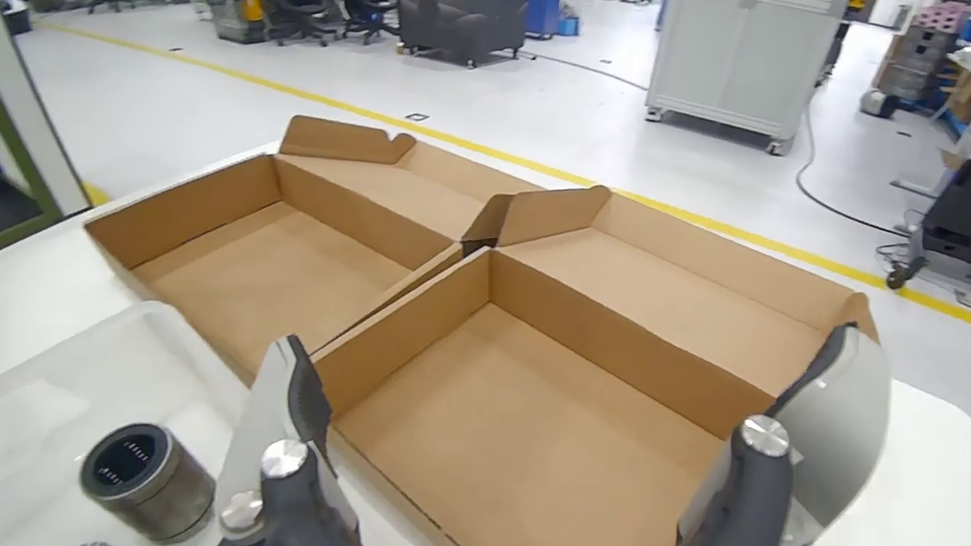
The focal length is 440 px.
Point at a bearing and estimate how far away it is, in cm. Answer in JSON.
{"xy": [145, 482], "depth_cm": 23.4}
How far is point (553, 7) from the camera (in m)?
3.793
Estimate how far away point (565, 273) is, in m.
0.414
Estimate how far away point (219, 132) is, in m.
2.111
